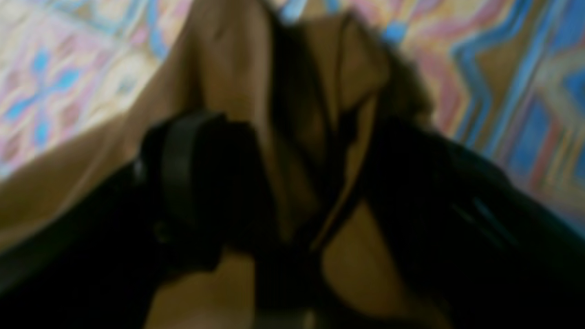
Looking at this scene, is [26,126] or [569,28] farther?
[26,126]

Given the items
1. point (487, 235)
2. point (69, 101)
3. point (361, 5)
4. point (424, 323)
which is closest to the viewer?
point (487, 235)

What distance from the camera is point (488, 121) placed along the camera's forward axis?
11.8 cm

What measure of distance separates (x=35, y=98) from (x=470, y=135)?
0.22 metres

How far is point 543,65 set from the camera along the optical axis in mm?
114

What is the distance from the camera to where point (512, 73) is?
0.12 metres

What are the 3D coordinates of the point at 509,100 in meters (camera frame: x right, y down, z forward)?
(0.068, -0.020, 0.116)

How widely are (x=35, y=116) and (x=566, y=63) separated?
9.57 inches

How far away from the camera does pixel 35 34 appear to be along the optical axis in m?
0.22

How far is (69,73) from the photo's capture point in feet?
0.66

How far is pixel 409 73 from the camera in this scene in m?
0.12

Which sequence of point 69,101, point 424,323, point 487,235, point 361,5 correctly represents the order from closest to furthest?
point 487,235
point 424,323
point 361,5
point 69,101

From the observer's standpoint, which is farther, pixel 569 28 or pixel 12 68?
pixel 12 68

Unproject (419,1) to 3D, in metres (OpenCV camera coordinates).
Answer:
(0.045, -0.058, 0.133)

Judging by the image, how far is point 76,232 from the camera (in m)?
0.07

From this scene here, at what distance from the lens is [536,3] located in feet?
0.39

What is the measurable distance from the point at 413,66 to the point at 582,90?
4.9 cm

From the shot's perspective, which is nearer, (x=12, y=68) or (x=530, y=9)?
(x=530, y=9)

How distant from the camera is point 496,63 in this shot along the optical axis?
0.392 ft

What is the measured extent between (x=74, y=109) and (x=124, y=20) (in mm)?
52

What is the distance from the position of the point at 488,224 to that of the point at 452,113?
0.203ft

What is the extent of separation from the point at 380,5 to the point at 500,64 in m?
0.05

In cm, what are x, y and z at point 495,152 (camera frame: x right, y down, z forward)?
(6.3, -0.4, 11.6)
